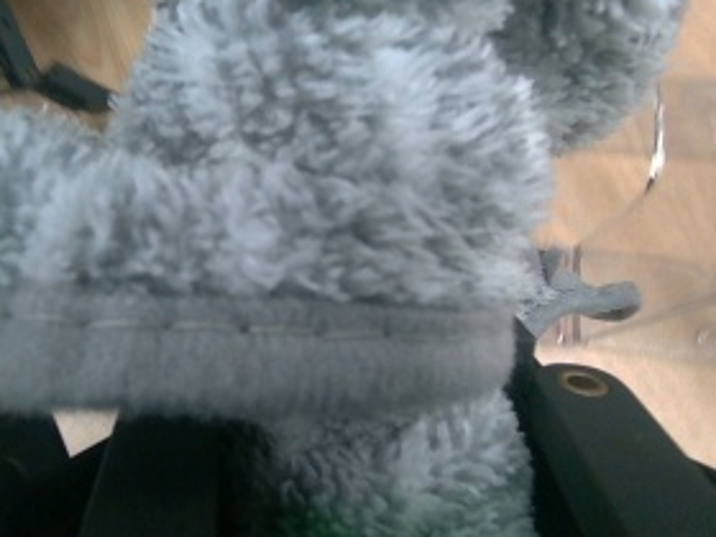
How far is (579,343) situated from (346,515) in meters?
0.231

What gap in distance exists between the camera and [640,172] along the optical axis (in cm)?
29.2

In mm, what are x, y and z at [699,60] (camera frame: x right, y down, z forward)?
(175, -108, 306)

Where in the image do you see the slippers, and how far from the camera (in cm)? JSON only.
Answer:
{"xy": [264, 185], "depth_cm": 5.9}

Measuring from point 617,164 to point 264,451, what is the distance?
27.6 cm

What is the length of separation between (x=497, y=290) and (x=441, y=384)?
0.48 inches

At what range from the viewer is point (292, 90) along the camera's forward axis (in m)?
0.060

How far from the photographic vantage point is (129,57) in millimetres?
305

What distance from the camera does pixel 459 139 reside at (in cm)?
6.2

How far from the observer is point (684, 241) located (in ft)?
0.930

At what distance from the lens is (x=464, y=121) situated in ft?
0.206

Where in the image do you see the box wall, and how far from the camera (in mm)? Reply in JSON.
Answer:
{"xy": [707, 210], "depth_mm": 287}

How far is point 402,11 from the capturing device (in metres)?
0.064

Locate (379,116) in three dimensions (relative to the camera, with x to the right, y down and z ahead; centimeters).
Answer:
(0.2, -1.7, 6.1)

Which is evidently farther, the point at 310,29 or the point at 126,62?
the point at 126,62

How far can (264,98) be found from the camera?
0.060 m

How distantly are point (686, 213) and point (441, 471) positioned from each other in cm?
27.1

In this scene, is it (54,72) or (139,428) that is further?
(54,72)

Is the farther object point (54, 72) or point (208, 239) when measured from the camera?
point (54, 72)
